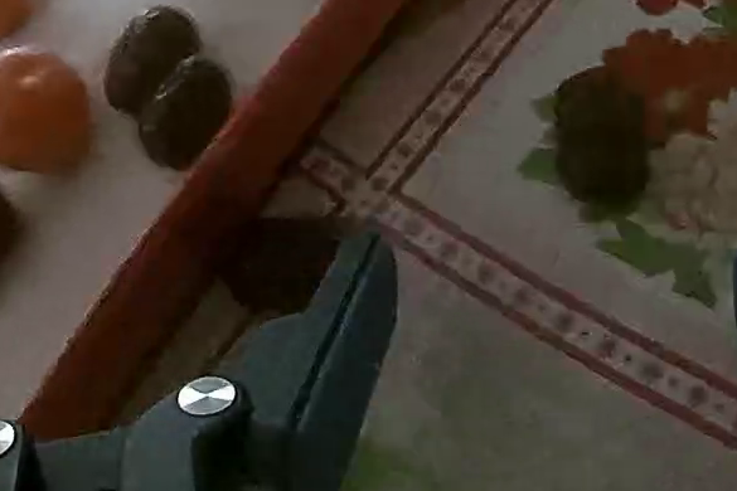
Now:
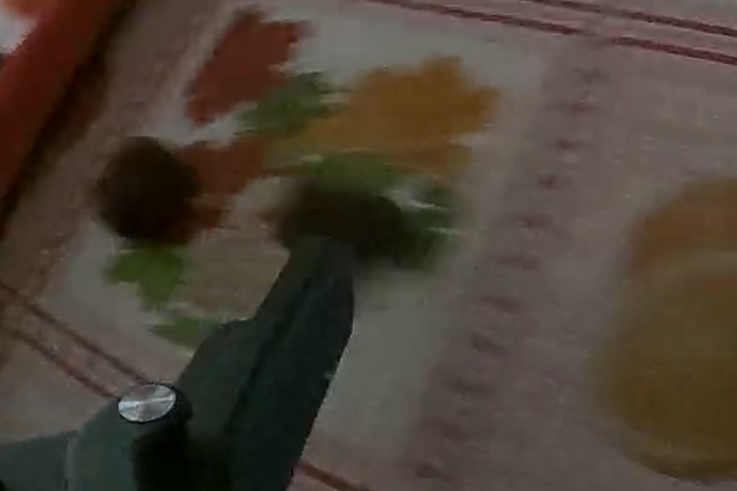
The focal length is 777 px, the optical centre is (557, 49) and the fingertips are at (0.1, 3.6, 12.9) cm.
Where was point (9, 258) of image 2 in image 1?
[356, 127]
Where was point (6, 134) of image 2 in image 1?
out of view
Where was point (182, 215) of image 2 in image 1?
[640, 113]
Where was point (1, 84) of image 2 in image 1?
out of view
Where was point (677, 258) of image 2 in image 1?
out of view
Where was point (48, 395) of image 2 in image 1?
[421, 305]
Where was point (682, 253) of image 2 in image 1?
out of view
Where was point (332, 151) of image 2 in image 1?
out of view
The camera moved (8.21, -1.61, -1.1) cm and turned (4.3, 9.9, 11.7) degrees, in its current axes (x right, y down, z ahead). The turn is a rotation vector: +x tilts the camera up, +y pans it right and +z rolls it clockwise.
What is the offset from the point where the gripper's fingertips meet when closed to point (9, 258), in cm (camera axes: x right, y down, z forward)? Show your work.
In image 1: (356, 127)
Lens distortion: too large to triangulate
Depth ≈ 16.5 cm
Right of the camera ≈ -14.7 cm
Down from the camera ≈ 5.6 cm
Offset = (right, down, depth) - fingertips = (-14.7, 5.6, 16.5) - (0.1, 3.6, 12.9) = (-14.8, 2.0, 3.6) cm
Between the fingers? no
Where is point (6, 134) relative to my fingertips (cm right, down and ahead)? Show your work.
In image 1: out of view, so can't triangulate
Depth ≈ 16.7 cm
Right of the camera ≈ -14.6 cm
Down from the camera ≈ 2.2 cm
Offset = (right, down, depth) - fingertips = (-14.6, 2.2, 16.7) - (0.1, 3.6, 12.9) = (-14.7, -1.4, 3.8) cm
Between the fingers? no
